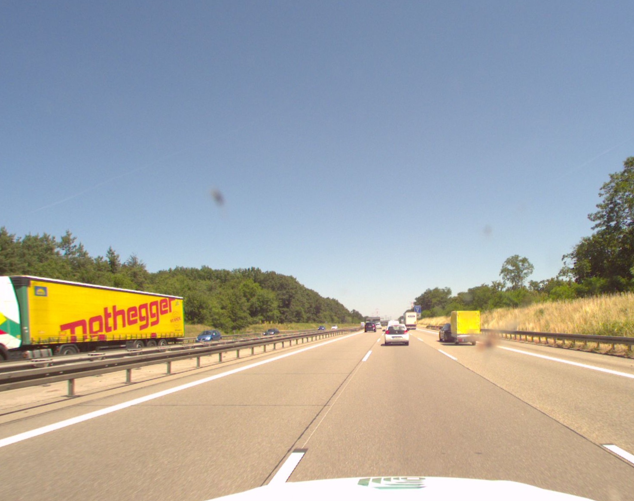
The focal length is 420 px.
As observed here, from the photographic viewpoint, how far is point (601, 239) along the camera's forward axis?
39451mm

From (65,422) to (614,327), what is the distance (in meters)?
22.9

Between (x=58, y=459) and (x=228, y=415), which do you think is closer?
(x=58, y=459)

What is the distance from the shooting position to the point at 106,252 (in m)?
82.1

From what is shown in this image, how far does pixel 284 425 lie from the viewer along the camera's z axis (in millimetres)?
6132

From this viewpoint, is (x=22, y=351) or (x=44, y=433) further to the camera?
(x=22, y=351)

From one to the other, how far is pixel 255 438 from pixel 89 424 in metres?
2.93

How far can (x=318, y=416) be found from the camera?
6674mm

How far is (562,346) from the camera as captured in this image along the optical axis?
21.3 meters

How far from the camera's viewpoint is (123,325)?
84.9 ft

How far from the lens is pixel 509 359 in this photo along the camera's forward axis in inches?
596

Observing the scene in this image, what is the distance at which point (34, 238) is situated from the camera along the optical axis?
218ft

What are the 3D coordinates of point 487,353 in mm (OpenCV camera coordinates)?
(8115, 4752, 18284)

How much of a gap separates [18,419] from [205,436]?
3.85 m

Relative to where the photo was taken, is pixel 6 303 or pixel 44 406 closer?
pixel 44 406

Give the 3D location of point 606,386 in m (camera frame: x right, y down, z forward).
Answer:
(6.75, 3.04, 8.40)

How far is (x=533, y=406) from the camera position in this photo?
6.55 meters

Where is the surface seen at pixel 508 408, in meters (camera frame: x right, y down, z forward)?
(3.34, 2.68, 6.51)

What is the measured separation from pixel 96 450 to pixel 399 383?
21.7ft

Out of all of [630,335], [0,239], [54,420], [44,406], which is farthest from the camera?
[0,239]

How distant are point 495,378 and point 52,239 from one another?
7756cm

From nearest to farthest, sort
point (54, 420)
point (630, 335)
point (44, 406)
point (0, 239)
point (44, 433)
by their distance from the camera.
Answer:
1. point (44, 433)
2. point (54, 420)
3. point (44, 406)
4. point (630, 335)
5. point (0, 239)

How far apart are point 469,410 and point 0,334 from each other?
19.0 metres
